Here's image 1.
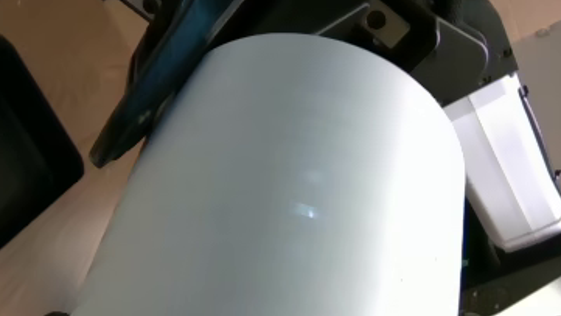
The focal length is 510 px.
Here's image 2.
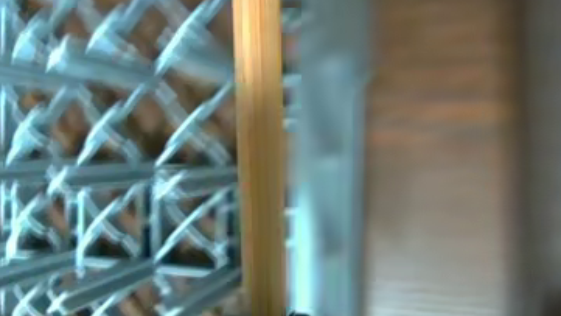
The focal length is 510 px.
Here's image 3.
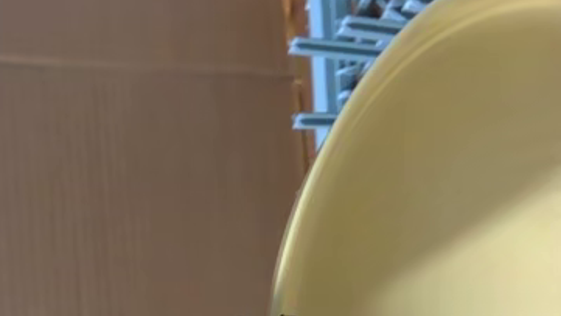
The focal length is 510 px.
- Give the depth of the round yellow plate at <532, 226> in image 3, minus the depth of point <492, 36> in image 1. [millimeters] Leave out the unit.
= -121
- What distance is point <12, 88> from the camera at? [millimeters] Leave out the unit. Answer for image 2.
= 307
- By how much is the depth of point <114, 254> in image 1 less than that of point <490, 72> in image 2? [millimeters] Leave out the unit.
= 170
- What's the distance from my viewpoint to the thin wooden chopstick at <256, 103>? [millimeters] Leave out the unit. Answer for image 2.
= 82
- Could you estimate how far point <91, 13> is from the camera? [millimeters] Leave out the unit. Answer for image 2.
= 298
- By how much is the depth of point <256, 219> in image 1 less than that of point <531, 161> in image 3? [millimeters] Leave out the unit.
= 42
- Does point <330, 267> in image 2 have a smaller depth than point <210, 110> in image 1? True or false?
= False.
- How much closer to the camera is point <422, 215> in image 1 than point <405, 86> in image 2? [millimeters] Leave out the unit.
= 175
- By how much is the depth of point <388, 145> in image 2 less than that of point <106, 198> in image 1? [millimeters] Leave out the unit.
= 420
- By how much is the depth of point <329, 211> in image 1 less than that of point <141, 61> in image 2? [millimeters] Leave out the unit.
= 213
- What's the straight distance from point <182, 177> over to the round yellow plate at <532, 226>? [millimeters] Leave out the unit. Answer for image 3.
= 346
